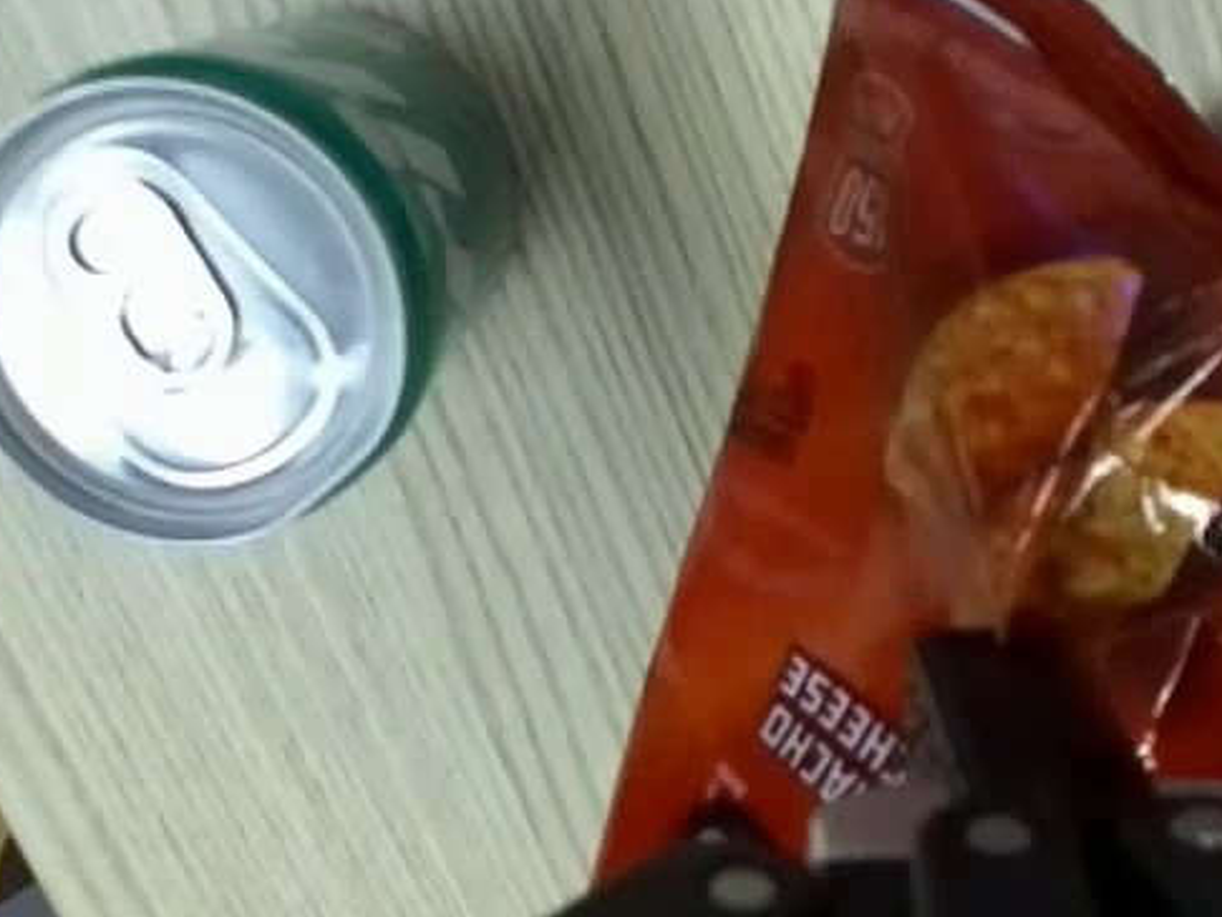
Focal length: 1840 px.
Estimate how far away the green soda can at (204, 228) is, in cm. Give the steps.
Real size ≈ 5.2 cm
Edges: (65, 89), (402, 426)
Size in the image = √((402 - 65)² + (426 - 89)²) = 477 px
Distance from the camera = focal length × real size / size in the image = 1840 × 5.2 / 477 = 20.1 cm
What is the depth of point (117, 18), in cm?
29.9
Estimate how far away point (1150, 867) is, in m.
0.121
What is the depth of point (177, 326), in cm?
21.0
